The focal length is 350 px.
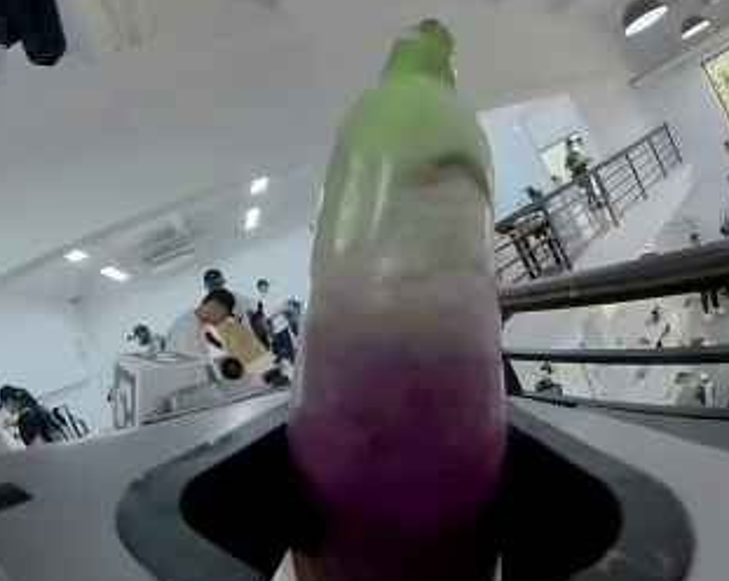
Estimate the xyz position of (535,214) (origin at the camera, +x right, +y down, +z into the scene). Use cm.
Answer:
(227.2, -96.8, 428.3)

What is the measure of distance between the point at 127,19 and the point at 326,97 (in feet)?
5.39

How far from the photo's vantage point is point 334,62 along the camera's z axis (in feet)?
8.84

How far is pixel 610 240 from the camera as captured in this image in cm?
402.6

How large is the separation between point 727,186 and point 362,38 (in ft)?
23.35

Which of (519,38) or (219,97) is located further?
(519,38)

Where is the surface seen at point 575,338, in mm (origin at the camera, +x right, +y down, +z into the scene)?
(2296, 599, 3539)

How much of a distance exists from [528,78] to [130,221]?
4525mm

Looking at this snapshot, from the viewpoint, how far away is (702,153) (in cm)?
460.4

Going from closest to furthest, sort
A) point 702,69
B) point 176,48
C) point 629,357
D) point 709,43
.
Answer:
point 629,357, point 176,48, point 709,43, point 702,69

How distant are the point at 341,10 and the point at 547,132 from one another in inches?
159.44

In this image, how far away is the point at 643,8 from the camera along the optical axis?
2.09 m

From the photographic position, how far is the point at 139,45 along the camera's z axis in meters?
2.05

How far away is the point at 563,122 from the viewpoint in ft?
15.64

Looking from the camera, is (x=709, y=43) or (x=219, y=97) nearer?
(x=219, y=97)

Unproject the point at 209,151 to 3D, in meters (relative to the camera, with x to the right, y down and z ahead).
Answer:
(-1.138, -0.967, 2.340)

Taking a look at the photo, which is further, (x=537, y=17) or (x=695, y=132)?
(x=695, y=132)

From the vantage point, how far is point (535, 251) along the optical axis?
4.41 metres

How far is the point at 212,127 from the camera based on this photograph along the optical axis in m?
2.33

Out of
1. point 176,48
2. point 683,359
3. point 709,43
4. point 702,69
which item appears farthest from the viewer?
point 702,69

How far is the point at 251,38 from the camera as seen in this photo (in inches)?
94.57

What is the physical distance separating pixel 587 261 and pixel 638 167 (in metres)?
2.68

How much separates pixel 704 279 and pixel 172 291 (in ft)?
24.34
